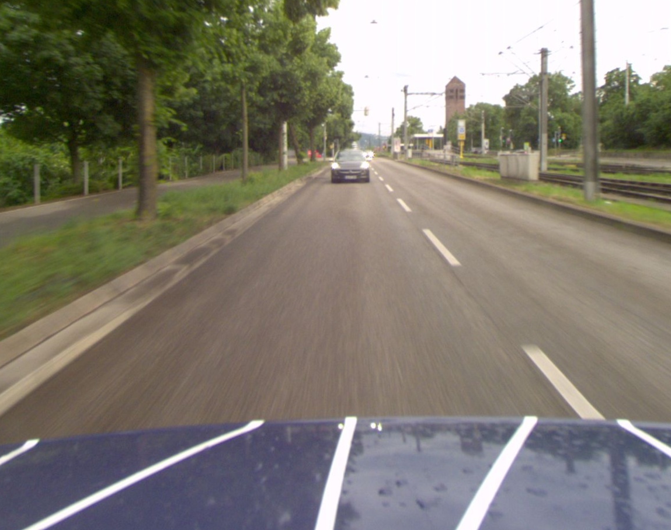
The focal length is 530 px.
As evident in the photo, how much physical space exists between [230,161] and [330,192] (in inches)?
711

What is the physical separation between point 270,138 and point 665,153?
36.7 metres

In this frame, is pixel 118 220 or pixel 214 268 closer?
pixel 214 268

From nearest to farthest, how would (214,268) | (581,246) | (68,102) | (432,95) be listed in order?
(214,268)
(581,246)
(68,102)
(432,95)

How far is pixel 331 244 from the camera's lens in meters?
9.21

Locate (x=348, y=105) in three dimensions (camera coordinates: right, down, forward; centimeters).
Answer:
(123, -1407, 4537)

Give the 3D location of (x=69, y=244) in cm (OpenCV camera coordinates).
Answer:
(-395, -34, 814)

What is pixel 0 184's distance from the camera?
31.7m

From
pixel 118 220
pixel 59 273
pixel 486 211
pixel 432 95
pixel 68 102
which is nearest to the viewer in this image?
pixel 59 273

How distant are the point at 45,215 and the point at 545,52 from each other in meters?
27.5

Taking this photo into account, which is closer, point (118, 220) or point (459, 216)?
point (118, 220)

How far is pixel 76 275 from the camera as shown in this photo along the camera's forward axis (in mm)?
5758

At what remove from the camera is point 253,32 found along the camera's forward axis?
57.9 feet

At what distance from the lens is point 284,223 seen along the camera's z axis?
471 inches

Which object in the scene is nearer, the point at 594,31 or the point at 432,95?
the point at 594,31

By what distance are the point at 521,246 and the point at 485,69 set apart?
2439 cm

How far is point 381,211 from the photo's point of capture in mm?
13620

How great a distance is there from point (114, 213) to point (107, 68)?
587cm

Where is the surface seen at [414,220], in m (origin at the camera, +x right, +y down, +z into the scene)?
(1.76, -0.99, 11.73)

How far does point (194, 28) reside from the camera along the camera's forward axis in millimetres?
9132

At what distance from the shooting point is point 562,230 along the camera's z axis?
10.1 metres

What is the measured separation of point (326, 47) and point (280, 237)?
29437 millimetres

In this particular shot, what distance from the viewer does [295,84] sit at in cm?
2524
